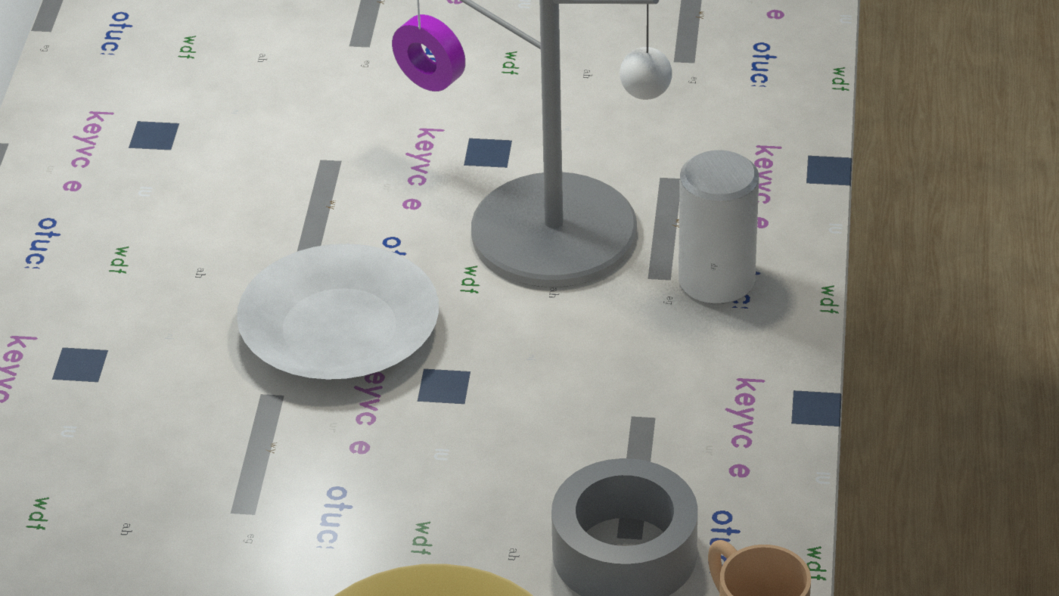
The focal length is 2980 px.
The picture puts the can at pixel <718, 226> at a depth of 2.5 meters.
The depth of the surface at <535, 271> is 2.6 meters.
The estimated depth of the mug at pixel <758, 571> from the camera is 2.2 meters.
From where the picture was taken, the surface at <1046, 48> is about 4.3 meters away.
The camera is separated from the surface at <408, 68> by 2.6 meters.
The surface at <889, 395> appears at a camera distance of 3.8 meters.
Relative to the camera, the surface at <491, 364> sits at a depth of 2.5 meters.
Between the surface at <957, 383> and the surface at <520, 274>, the one that comes first in depth is the surface at <520, 274>.
